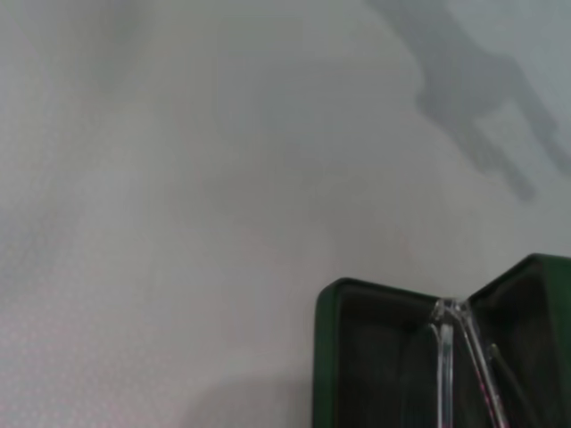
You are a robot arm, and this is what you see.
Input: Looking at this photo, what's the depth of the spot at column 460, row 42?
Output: Approx. 0.339 meters.
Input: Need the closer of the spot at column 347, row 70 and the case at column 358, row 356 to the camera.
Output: The case at column 358, row 356.
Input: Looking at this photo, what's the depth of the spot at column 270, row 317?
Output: Approx. 0.217 meters.
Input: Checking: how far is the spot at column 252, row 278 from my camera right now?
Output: Approx. 0.220 meters.
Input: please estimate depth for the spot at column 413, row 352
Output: Approx. 0.232 meters.
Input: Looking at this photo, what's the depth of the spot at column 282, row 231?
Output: Approx. 0.234 meters.
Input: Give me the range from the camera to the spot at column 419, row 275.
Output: Approx. 0.255 meters.
